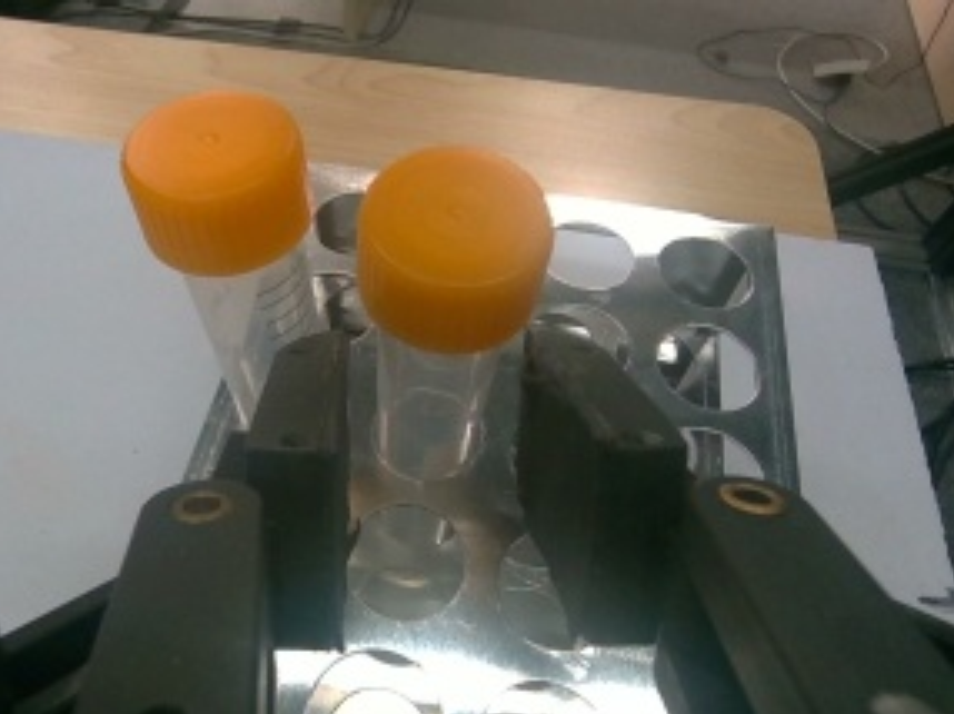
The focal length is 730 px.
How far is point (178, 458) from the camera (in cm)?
20.3
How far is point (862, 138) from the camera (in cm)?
135.3
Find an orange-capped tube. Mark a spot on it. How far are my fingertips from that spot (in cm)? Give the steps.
Where the fingertips would meet: pixel (440, 442), depth: about 11.2 cm
Orange-capped tube: pixel (215, 151), depth: about 8.1 cm
Ahead = object depth - fingertip depth = 8.1 - 11.2 = -3.1 cm
Right of the fingertips: about -2.8 cm
Down from the fingertips: about -3.4 cm
Straight-line distance = sqrt(ahead^2 + right^2 + down^2) = sqrt((-3.1)^2 + (-2.8)^2 + (-3.4)^2) = 5.4 cm
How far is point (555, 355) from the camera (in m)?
0.09
